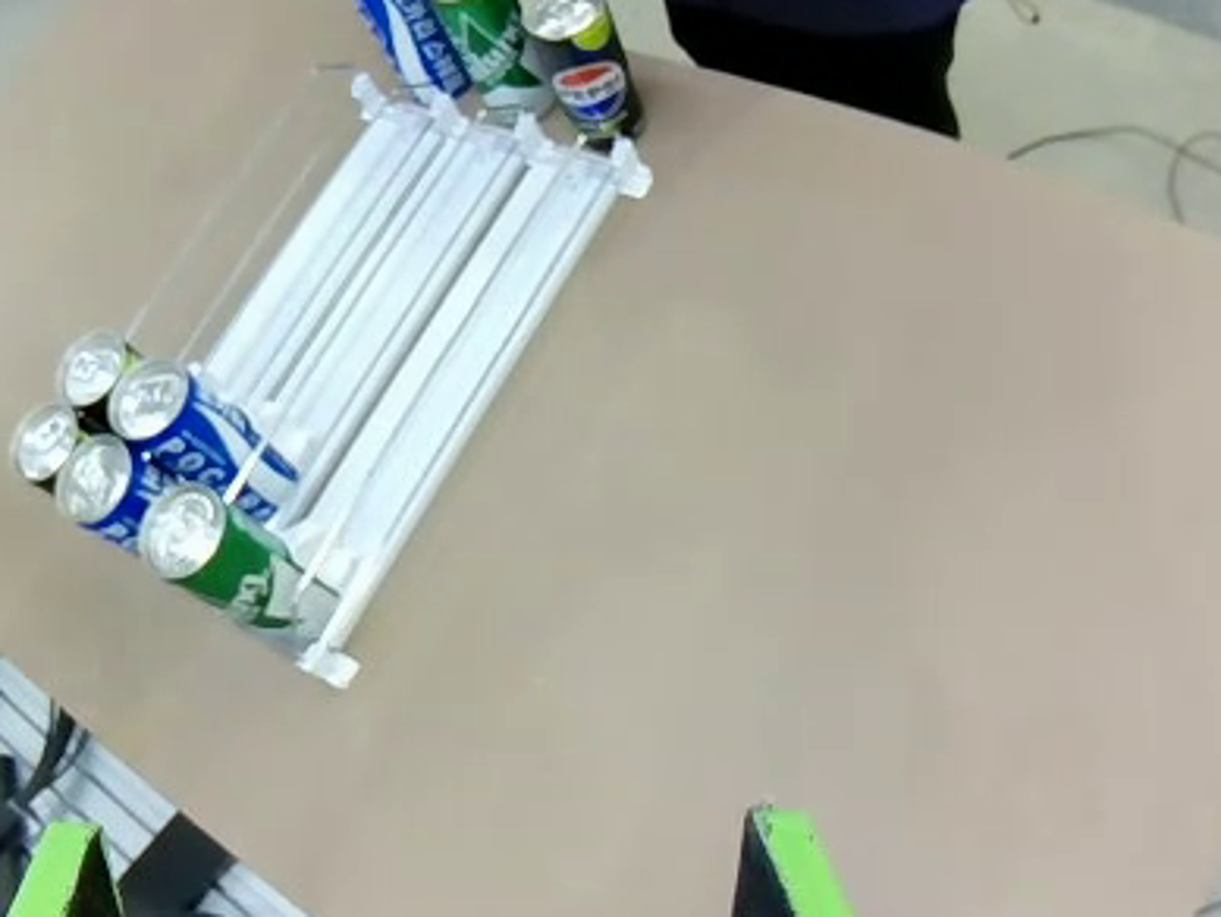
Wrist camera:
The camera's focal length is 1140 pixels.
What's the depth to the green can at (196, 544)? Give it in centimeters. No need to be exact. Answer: 56 cm.
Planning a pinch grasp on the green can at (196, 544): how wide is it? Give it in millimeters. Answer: 48 mm.
